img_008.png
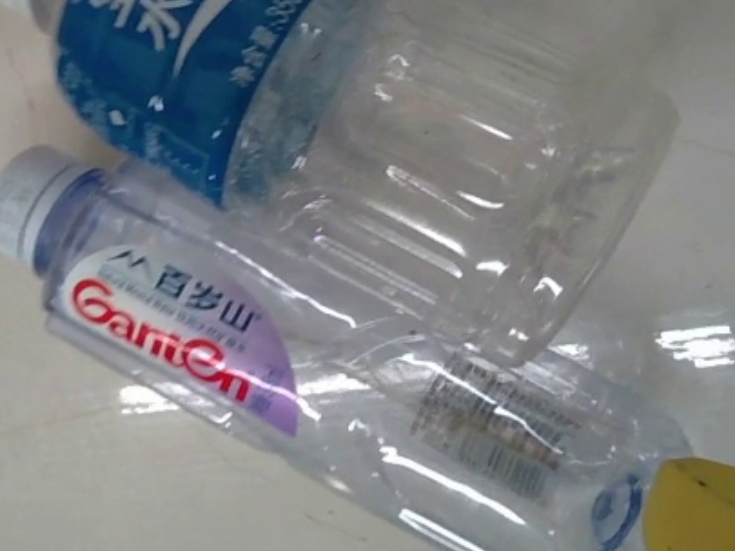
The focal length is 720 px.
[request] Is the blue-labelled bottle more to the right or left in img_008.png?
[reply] left
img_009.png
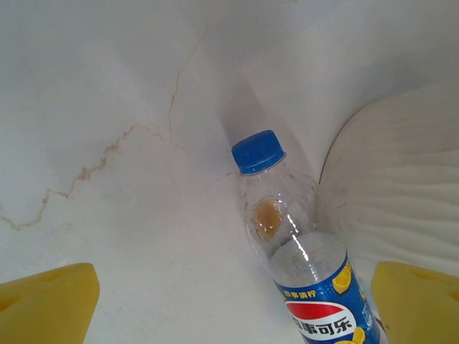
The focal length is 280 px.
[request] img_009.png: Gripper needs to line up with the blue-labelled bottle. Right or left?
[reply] right
